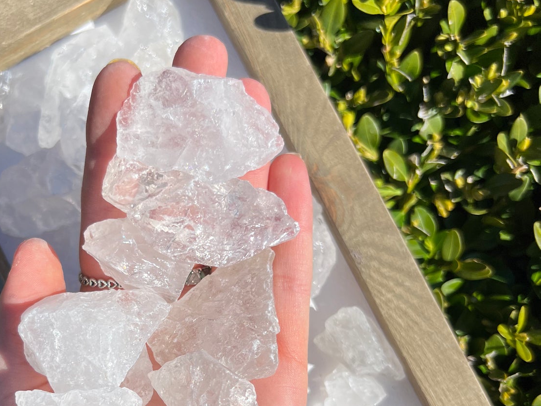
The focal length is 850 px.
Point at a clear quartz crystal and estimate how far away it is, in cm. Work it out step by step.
Position in the image: (214, 220)
Endpoints: (130, 219), (298, 226)
Apparent size = √((298 - 130)² + (226 - 219)²) = 168 px
Actual size ≈ 6.6 cm
Depth = focal length × actual size / apparent size = 850 × 6.6 / 168 = 33.4 cm
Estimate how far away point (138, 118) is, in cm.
32.9
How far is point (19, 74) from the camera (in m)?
0.38
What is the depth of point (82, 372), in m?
0.32
